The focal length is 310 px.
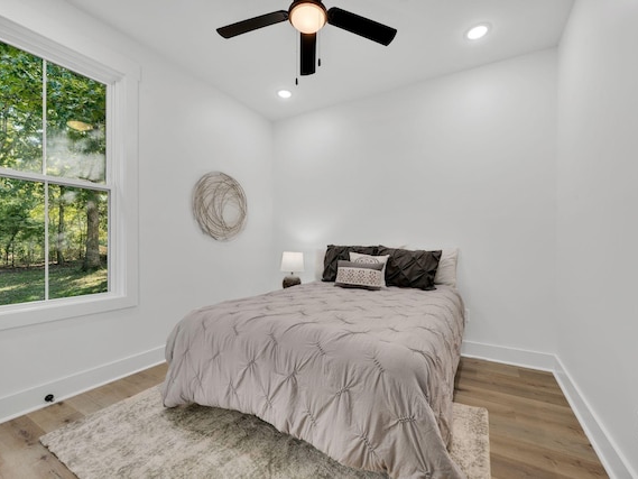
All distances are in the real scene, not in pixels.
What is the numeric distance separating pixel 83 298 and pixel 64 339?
0.32 meters

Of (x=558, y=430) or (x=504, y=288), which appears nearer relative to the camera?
(x=558, y=430)

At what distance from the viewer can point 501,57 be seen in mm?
2868

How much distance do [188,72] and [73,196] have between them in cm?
165

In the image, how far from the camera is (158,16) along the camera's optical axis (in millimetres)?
2437

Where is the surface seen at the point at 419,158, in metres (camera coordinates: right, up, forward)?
(1.08, 0.86, 3.31)

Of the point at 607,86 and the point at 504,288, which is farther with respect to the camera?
the point at 504,288

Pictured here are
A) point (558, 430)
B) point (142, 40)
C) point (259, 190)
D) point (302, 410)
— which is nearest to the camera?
point (302, 410)

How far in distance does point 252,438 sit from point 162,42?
314 centimetres

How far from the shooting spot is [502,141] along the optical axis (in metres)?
2.89

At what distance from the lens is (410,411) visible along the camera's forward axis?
3.97ft

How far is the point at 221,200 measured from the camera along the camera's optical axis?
3553 mm

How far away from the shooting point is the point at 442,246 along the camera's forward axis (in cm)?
314

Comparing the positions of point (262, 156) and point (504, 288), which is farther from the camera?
point (262, 156)

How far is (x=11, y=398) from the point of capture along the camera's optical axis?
6.61 feet

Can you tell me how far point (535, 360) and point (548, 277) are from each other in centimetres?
74

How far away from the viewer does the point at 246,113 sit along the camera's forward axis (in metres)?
3.92

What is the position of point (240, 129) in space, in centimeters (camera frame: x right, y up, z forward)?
(-95, 134, 383)

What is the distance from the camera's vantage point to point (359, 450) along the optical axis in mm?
1269

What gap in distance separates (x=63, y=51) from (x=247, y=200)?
207 centimetres

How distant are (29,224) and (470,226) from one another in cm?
357

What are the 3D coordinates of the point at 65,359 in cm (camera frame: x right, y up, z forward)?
(-181, -86, 229)

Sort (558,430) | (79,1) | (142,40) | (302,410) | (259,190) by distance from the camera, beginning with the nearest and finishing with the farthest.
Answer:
(302,410) → (558,430) → (79,1) → (142,40) → (259,190)
